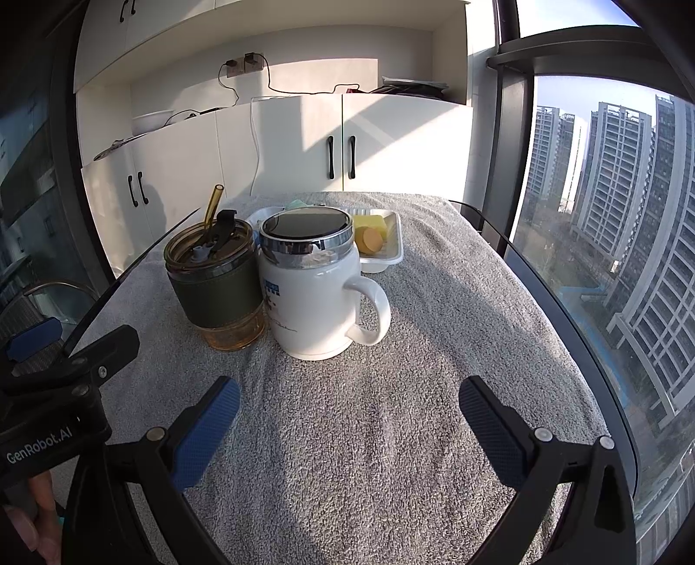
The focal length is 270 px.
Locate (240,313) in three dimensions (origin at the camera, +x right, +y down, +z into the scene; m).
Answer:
(-0.096, 0.010, 0.224)

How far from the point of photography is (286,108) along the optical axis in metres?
0.595

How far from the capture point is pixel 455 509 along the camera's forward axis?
0.133 meters

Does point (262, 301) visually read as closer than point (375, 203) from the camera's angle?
Yes

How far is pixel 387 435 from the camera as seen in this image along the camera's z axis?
186 mm

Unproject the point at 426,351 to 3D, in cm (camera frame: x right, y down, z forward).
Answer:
(7.7, 4.9, 25.2)

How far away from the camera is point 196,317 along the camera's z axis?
213 millimetres

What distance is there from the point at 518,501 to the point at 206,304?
23.2 centimetres

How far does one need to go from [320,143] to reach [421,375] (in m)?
0.694

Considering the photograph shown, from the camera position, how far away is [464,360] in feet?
0.784

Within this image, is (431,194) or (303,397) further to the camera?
(431,194)

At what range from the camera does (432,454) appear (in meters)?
0.171

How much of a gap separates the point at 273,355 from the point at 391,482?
6.22 inches

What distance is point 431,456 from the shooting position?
0.170 meters

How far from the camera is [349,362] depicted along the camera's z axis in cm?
24.1

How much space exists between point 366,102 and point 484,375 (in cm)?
72.5

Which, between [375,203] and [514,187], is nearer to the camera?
[375,203]

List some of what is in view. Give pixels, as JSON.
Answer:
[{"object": "white tray", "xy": [389, 257]}, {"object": "yellow sponge", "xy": [369, 224]}]
